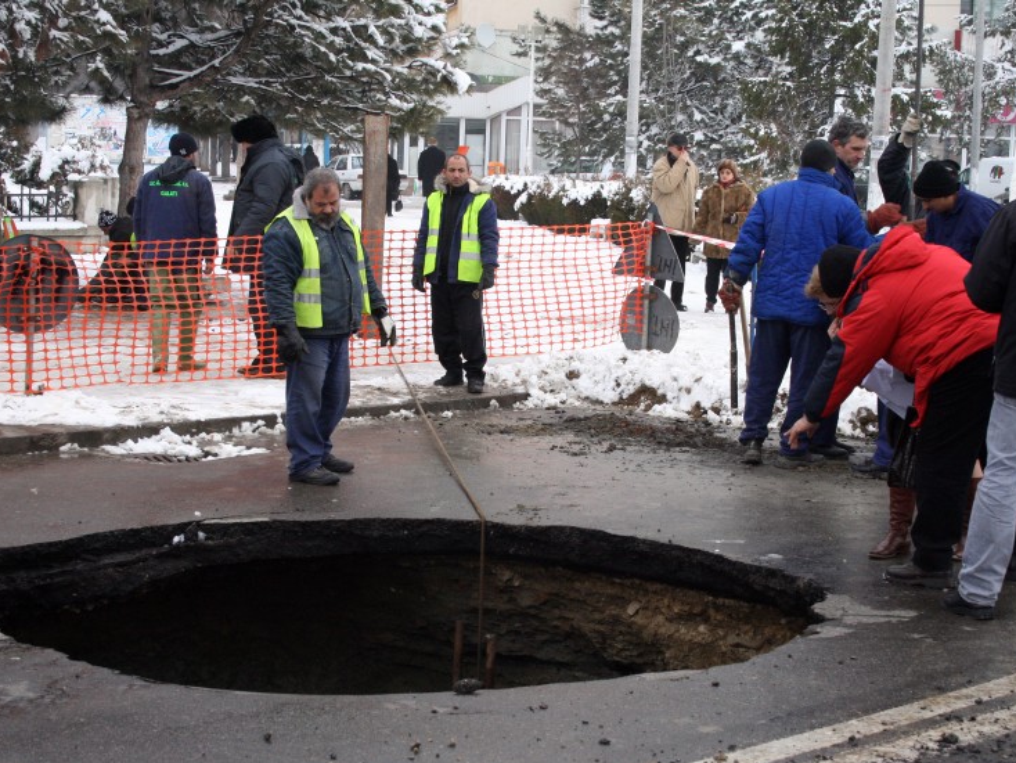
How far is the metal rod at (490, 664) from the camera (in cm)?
688.3
